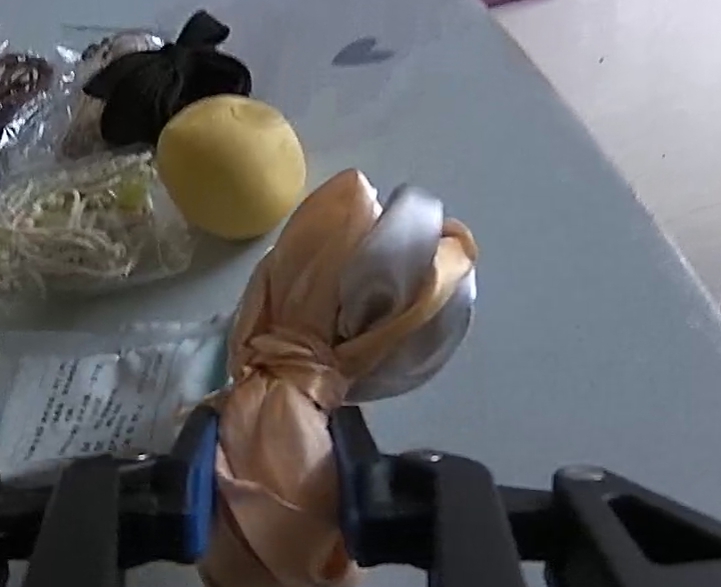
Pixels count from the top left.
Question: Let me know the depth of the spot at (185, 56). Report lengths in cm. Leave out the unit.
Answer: 32.5

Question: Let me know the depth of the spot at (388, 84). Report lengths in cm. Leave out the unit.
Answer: 33.4

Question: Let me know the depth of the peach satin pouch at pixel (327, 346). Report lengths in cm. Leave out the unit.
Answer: 14.4

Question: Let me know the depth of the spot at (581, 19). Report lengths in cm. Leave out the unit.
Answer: 178.7

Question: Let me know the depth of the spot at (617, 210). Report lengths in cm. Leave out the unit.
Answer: 24.8

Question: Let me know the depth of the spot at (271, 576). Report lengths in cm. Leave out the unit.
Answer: 12.0

